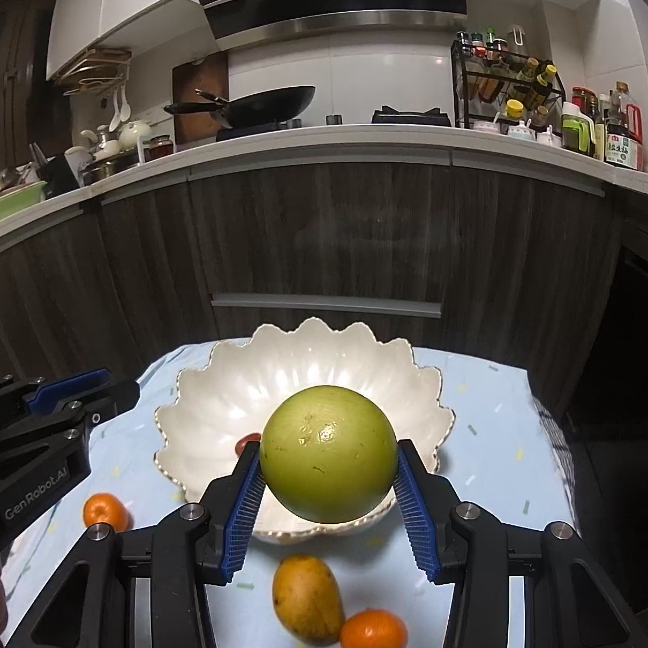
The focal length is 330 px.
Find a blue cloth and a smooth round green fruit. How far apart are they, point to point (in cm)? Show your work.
Blue cloth: at (497, 457), depth ≈ 30.0 cm
Smooth round green fruit: at (328, 445), depth ≈ 8.9 cm
Offset in the image plane ≈ 19.0 cm
Depth offset = 30.0 - 8.9 = 21.1 cm
Straight-line distance = √(offset in the image plane² + depth offset²) = √(19.0² + 21.1²) = 28.4 cm
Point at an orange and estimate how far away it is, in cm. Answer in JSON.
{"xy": [375, 634], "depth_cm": 15.3}
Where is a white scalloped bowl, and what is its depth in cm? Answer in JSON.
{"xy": [223, 402], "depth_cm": 36.9}
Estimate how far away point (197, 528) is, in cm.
7.0
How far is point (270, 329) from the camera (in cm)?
41.2
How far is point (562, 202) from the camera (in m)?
0.490
